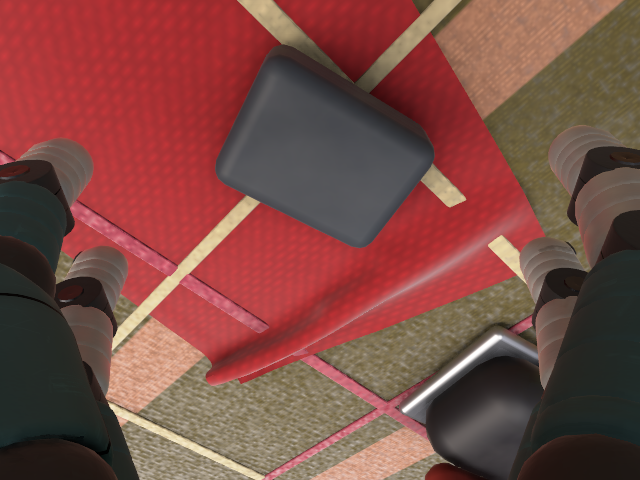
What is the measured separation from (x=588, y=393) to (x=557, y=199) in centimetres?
20.5

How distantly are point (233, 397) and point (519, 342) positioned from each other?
199 mm

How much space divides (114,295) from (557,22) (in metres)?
0.199

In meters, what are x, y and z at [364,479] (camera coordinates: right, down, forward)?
(0.039, 0.208, 0.382)

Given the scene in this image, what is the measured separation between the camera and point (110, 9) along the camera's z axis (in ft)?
0.588

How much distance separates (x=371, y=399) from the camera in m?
0.317

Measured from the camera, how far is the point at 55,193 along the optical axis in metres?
0.105

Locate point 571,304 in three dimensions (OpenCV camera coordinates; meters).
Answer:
(0.065, 0.017, 0.113)

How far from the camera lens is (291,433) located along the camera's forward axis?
0.344 meters

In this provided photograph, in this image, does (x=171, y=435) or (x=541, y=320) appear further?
(x=171, y=435)

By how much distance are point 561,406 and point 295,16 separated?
17.5 centimetres

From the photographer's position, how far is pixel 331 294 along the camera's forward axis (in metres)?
0.257

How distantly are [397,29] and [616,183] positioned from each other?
0.123m

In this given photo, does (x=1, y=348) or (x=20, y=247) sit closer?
(x=1, y=348)

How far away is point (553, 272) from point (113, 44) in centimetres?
19.0

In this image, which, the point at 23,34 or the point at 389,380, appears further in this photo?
the point at 389,380

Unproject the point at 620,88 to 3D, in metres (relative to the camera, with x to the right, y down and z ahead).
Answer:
(0.135, -0.068, 0.197)

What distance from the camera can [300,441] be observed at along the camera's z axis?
0.350m

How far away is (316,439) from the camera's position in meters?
0.349

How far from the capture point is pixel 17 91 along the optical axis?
0.198 meters

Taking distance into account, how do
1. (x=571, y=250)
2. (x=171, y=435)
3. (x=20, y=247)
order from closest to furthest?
1. (x=20, y=247)
2. (x=571, y=250)
3. (x=171, y=435)

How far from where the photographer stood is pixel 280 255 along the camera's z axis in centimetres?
24.8

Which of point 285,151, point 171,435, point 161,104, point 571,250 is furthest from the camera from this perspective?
point 171,435
